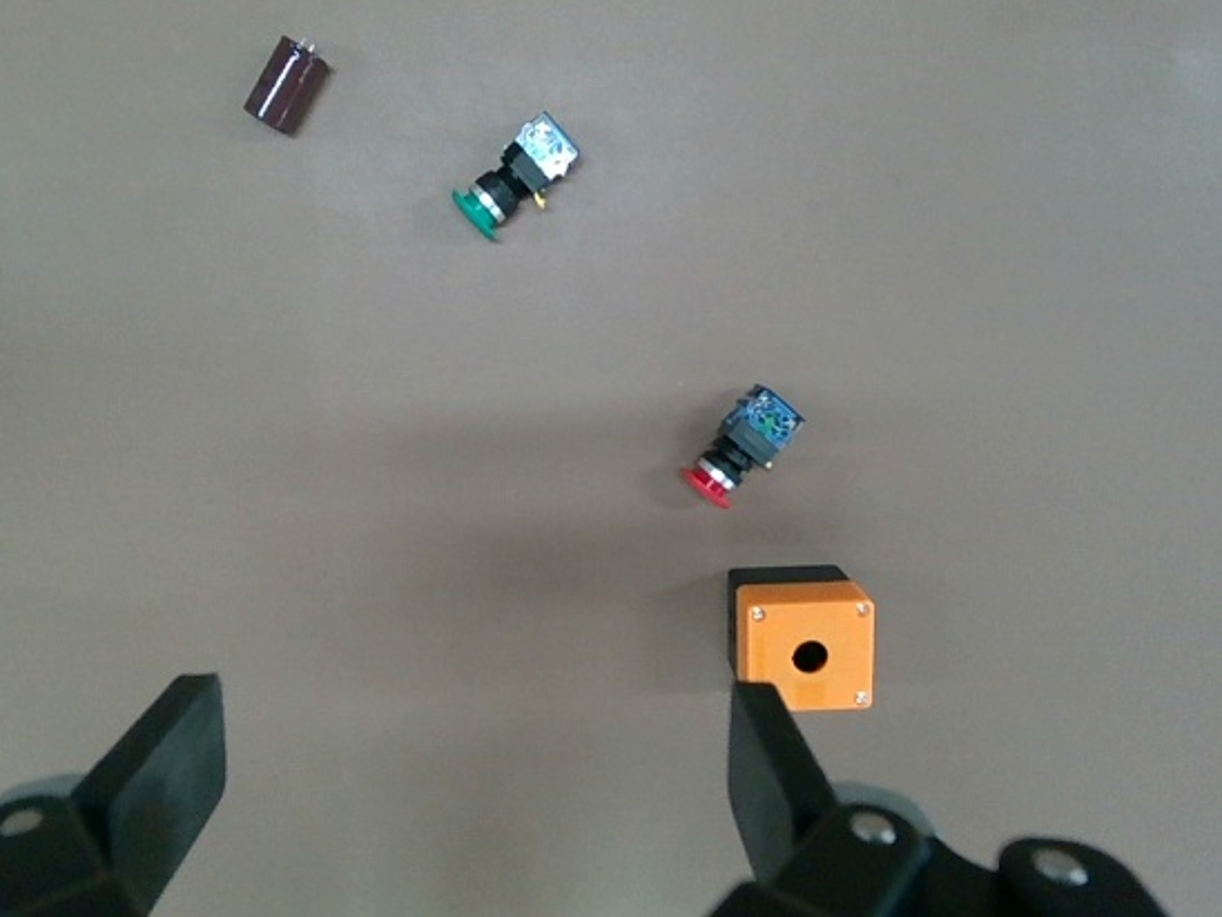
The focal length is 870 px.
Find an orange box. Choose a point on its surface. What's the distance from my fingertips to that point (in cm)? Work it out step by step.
Where the fingertips would meet: at (483, 699), depth ≈ 16.4 cm
Orange box: at (799, 621), depth ≈ 52.4 cm
Ahead = object depth - fingertip depth = 52.4 - 16.4 = 36.0 cm
Right of the fingertips ≈ 16.8 cm
Down from the fingertips ≈ 8.4 cm
Total distance = √(ahead² + right² + down²) = √(36.0² + 16.8² + 8.4²) = 40.6 cm
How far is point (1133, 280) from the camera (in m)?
0.551
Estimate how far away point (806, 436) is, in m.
0.571
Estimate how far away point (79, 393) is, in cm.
57.6
